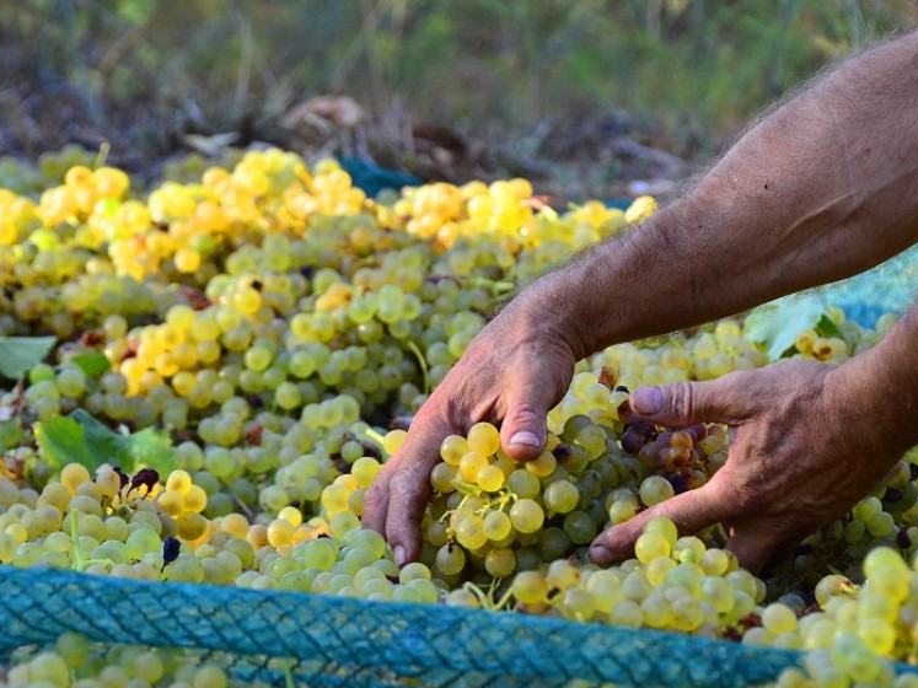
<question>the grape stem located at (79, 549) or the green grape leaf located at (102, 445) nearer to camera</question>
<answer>the grape stem</answer>
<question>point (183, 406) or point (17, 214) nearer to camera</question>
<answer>point (183, 406)</answer>
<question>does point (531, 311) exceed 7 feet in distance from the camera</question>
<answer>no</answer>
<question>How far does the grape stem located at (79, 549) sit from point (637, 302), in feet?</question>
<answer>~1.2 feet</answer>
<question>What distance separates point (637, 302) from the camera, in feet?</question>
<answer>~3.9 feet</answer>
